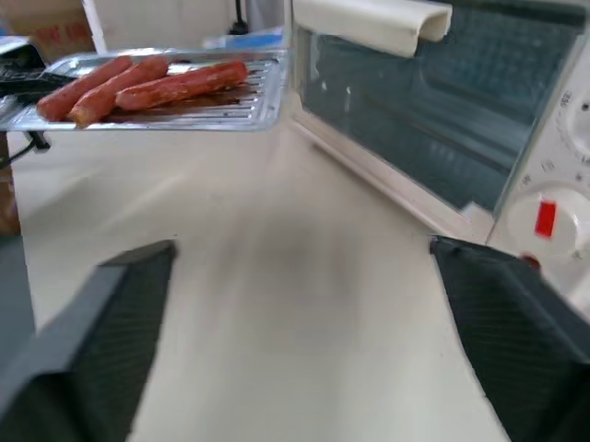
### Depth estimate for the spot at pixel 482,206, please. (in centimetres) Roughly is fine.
The estimated depth of the spot at pixel 482,206 from the camera is 25 cm.

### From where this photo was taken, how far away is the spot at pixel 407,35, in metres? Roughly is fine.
The depth of the spot at pixel 407,35 is 0.22 m.

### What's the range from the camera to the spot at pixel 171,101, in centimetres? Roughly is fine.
The spot at pixel 171,101 sits 27 cm from the camera.

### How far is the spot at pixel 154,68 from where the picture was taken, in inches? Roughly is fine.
From the viewpoint of this photo, the spot at pixel 154,68 is 11 in away.

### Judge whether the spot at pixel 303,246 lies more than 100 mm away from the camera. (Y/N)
Y

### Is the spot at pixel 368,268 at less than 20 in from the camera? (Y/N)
Y

